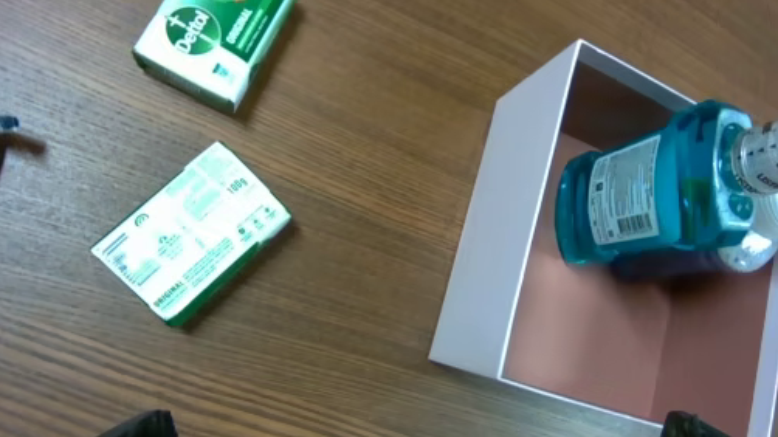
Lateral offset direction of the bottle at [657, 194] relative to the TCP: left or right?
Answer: right
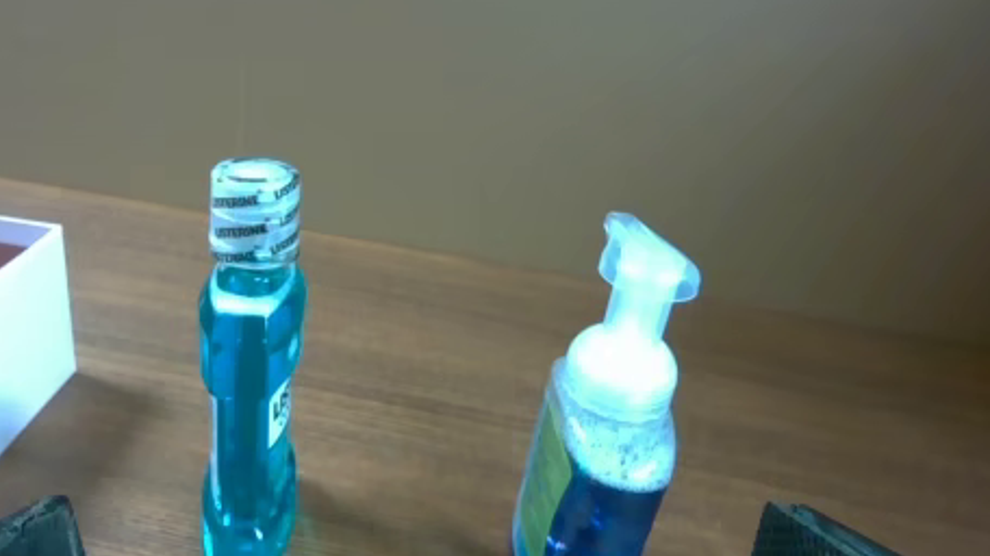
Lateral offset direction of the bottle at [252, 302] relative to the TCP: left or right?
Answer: left
